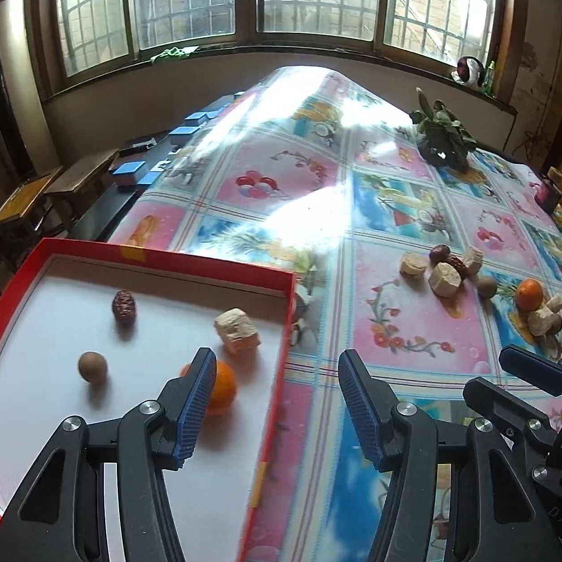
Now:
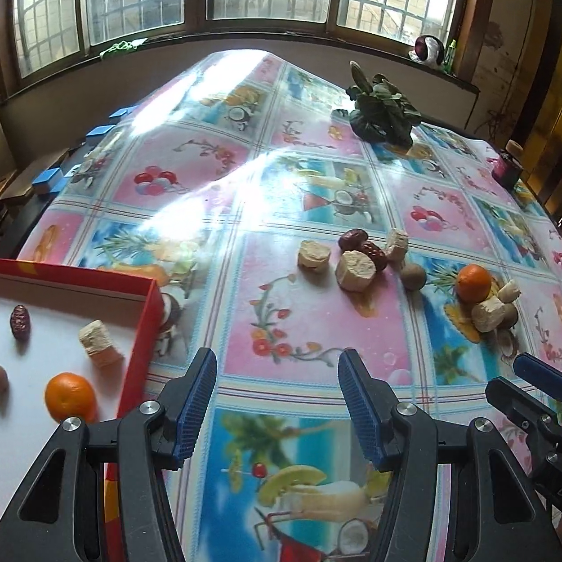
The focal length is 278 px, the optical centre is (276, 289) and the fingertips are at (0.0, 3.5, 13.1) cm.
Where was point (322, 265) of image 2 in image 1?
[421, 273]
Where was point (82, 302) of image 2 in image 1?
[200, 292]
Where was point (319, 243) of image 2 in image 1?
[417, 255]
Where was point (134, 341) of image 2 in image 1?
[282, 330]
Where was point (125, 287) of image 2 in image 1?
[258, 280]
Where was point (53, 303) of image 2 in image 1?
[160, 292]
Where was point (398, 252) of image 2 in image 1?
[475, 266]
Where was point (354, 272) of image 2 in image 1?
[448, 281]
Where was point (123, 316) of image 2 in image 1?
[249, 308]
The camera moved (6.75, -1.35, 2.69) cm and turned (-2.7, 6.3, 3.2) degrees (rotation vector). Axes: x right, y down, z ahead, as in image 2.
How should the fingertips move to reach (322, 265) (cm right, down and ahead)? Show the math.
Same point in image 1: (421, 273)
Lens distortion: too large to triangulate
Estimated depth ≈ 20.6 cm
Right of the camera ≈ 3.5 cm
Down from the camera ≈ -1.9 cm
From the fingertips = (right, down, depth) - fingertips = (3.5, -1.9, 20.6) - (0.0, 3.5, 13.1) = (3.5, -5.4, 7.5) cm
Between the fingers? no
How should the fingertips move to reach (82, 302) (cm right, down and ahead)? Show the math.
Same point in image 1: (200, 292)
Lens distortion: too large to triangulate
Estimated depth ≈ 17.4 cm
Right of the camera ≈ -14.8 cm
Down from the camera ≈ 1.0 cm
From the fingertips = (right, down, depth) - fingertips = (-14.8, 1.0, 17.4) - (0.0, 3.5, 13.1) = (-14.8, -2.5, 4.3) cm
Between the fingers? no
